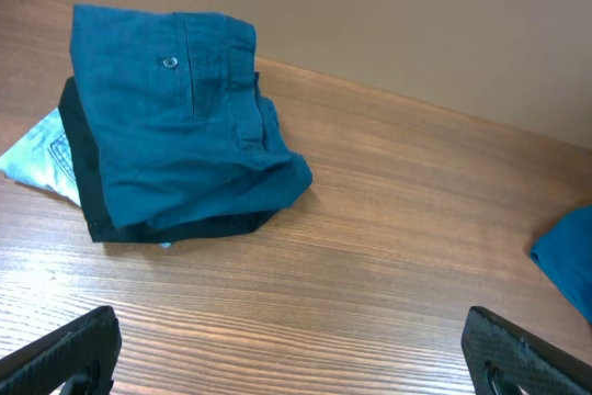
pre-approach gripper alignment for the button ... Left by 5.7 inches, up by 1.3 inches
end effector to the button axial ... 14.5 inches
